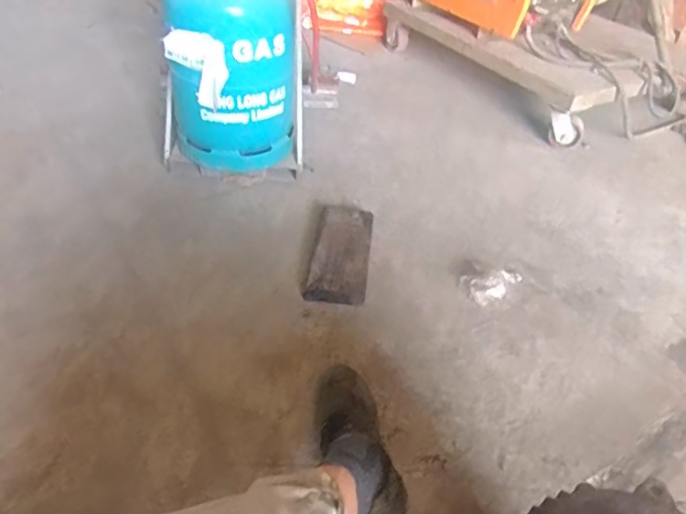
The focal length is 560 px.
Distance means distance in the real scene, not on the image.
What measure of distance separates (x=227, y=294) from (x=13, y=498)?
48.1 cm

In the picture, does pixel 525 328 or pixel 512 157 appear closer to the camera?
pixel 525 328

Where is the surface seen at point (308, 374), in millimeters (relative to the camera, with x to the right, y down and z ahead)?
(-59, 203, 965)

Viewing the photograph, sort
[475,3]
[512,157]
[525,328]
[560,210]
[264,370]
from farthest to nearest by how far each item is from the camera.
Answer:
[475,3]
[512,157]
[560,210]
[525,328]
[264,370]

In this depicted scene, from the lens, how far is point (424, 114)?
76.38 inches

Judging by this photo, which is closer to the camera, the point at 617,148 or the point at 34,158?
the point at 34,158

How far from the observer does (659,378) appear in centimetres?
102.4

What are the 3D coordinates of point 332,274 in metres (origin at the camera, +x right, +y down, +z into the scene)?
(-0.021, 0.036, 1.125)

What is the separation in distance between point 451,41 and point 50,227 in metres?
1.468

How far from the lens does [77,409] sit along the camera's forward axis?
0.872m

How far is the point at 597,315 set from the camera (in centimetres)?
113.9

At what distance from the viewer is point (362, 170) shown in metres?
1.488

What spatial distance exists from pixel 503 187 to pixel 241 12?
2.635ft

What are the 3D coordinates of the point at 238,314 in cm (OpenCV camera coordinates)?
(-19.8, 10.8, 105.7)

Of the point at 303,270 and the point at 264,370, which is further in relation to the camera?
the point at 303,270

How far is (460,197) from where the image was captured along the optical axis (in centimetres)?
146.1

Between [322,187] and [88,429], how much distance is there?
0.784m

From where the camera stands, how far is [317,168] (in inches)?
57.37

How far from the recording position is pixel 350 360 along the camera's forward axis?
39.39 inches

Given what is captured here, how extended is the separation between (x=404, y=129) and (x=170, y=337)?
3.574ft

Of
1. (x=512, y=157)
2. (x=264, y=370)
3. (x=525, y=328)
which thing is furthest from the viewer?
(x=512, y=157)

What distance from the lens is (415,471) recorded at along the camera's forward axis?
0.843 m

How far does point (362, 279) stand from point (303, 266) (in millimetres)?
127
